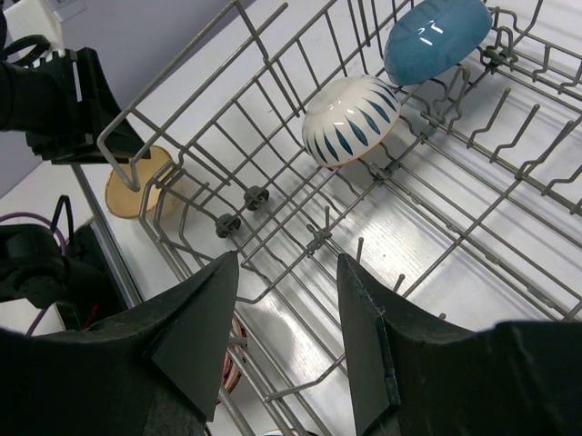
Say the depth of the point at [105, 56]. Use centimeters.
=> around 59.9 cm
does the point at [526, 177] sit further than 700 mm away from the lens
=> no
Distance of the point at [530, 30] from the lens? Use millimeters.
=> around 430 mm
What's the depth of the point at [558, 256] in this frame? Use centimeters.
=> around 34.6 cm
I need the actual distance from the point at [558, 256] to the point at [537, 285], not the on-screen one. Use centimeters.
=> around 3.5 cm
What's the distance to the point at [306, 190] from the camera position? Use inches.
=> around 18.6 in
